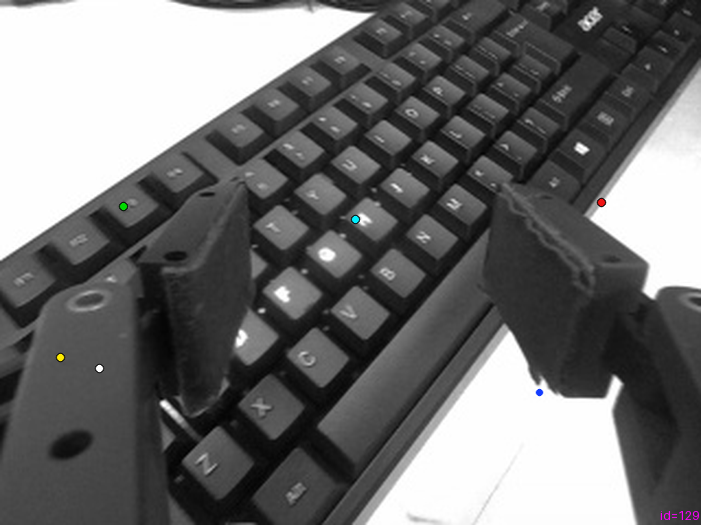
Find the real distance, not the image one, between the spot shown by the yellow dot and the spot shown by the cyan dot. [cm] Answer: 10.8 centimeters
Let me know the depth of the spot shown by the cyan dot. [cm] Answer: 15.9 centimeters
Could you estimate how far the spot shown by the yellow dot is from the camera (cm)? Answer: 6.3 centimeters
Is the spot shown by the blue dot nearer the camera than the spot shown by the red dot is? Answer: Yes
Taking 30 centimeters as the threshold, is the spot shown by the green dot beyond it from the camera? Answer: No
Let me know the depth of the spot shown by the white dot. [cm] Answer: 6.1 centimeters
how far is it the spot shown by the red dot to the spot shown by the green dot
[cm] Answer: 18.6 centimeters
